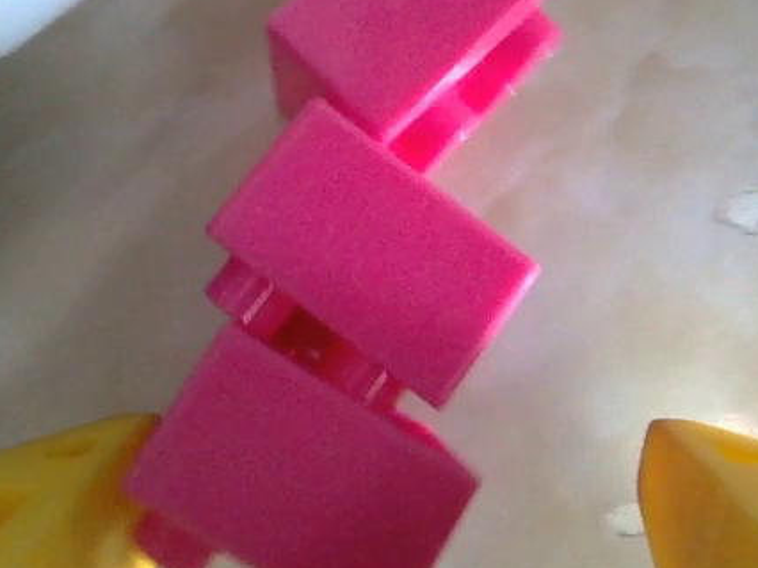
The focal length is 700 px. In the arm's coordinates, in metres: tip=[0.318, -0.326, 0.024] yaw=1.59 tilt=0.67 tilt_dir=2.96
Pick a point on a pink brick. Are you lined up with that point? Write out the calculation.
Pink brick: pixel (266, 469)
Going straight down, the gripper lands at: (405, 453)
Offset right in the image ≈ -0.018 m
Offset up in the image ≈ 0.002 m
Image right, in the arm's axes = (cos(yaw), sin(yaw)) = (cos(1.59), sin(1.59)) = (-0.019, 1.000)
Image up, in the arm's axes = (-sin(yaw), cos(yaw)) = (-1.000, -0.019)
Move = offset right × image right + offset up × image up = -0.018 × (-0.019, 1.000) + 0.002 × (-1.000, -0.019) = (-0.002, -0.018) m
Goal = tip + move = (0.318, -0.326) + (-0.002, -0.018) = (0.316, -0.344) m
Length of the move = √((-0.002)² + (-0.018)²) = 0.018 m
Lined up (within 0.02 m)? 0.018 < 0.02, so yes
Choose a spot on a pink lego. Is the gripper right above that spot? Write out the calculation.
Pink lego: pixel (420, 24)
Going straight down, the gripper lands at: (405, 453)
Offset right in the image ≈ -0.002 m
Offset up in the image ≈ 0.050 m
Image right, in the arm's axes = (cos(yaw), sin(yaw)) = (cos(1.59), sin(1.59)) = (-0.019, 1.000)
Image up, in the arm's axes = (-sin(yaw), cos(yaw)) = (-1.000, -0.019)
Move = offset right × image right + offset up × image up = -0.002 × (-0.019, 1.000) + 0.050 × (-1.000, -0.019) = (-0.050, -0.003) m
Goal = tip + move = (0.318, -0.326) + (-0.050, -0.003) = (0.268, -0.329) m
Length of the move = √((-0.050)² + (-0.003)²) = 0.050 m
Lined up (within 0.02 m)? 0.050 ≥ 0.02, so no
